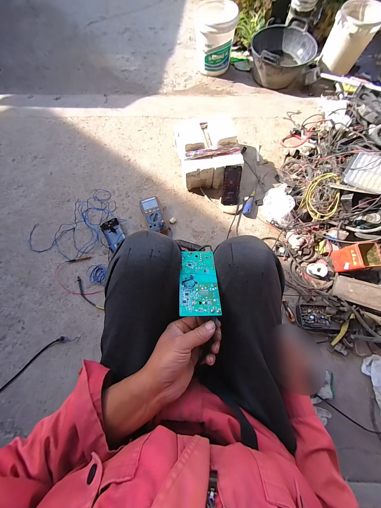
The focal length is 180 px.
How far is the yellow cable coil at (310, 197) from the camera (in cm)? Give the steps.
Edge pixels: (322, 174), (322, 221)
Actual size across the view ≈ 20.1 cm
Apparent size = 221 - 174 = 47 px
Depth = focal length · actual size / apparent size = 180 · 20.1 / 47 = 77.0 cm
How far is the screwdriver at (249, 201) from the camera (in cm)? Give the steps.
Edge pixels: (253, 190), (246, 215)
Actual size across the view ≈ 12.7 cm
Apparent size = √((253 - 246)² + (215 - 190)²) = 26 px
Depth = focal length · actual size / apparent size = 180 · 12.7 / 26 = 87.9 cm
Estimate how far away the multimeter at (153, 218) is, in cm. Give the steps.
Edge pixels: (152, 196), (166, 235)
Actual size across the view ≈ 18.5 cm
Apparent size = √((166 - 152)² + (235 - 196)²) = 41 px
Depth = focal length · actual size / apparent size = 180 · 18.5 / 41 = 81.2 cm
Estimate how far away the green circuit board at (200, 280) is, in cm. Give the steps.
Edge pixels: (200, 251), (200, 316)
Actual size across the view ≈ 11.5 cm
Apparent size = 316 - 251 = 65 px
Depth = focal length · actual size / apparent size = 180 · 11.5 / 65 = 31.8 cm
